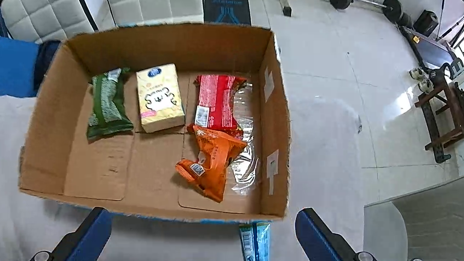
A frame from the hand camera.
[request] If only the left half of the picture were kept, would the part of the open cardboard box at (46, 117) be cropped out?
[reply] No
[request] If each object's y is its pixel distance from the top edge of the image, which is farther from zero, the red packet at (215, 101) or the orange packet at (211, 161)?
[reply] The orange packet
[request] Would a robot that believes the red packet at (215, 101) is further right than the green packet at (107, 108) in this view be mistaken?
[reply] No
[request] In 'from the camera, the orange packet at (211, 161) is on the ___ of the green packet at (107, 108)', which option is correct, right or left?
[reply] Right
